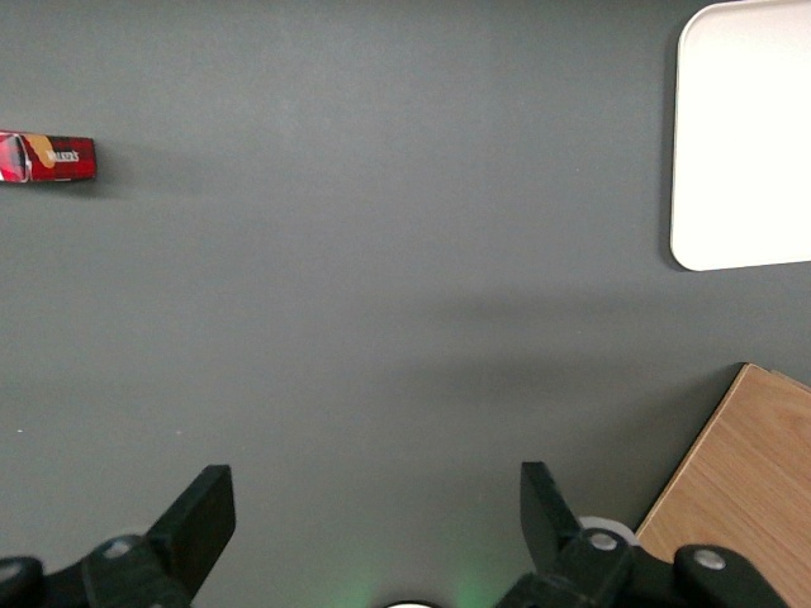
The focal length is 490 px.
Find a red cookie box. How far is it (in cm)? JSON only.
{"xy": [32, 157], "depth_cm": 44.7}
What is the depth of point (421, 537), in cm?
65.2
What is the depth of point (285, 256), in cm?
55.3
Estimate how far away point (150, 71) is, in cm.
50.3
